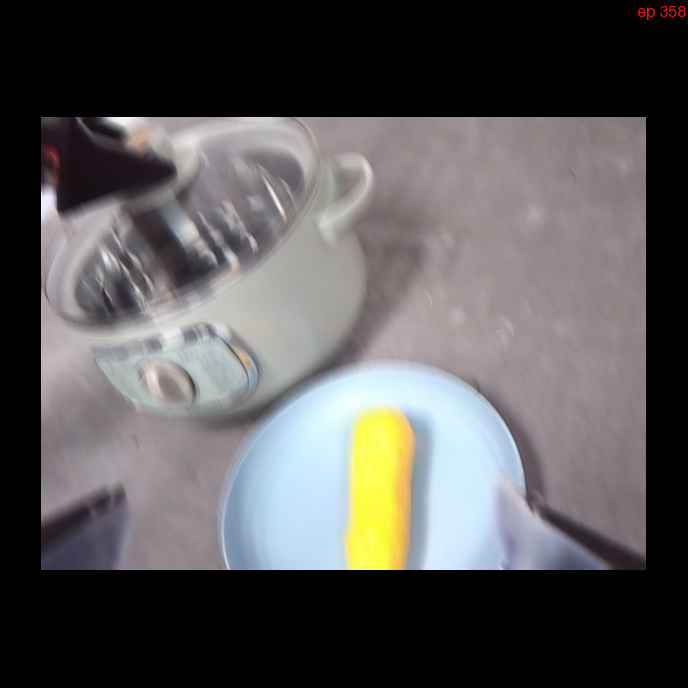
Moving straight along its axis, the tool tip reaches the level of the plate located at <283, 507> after 20.8 cm.
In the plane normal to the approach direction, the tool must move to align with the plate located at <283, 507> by 2.2 cm left and 13.6 cm down.
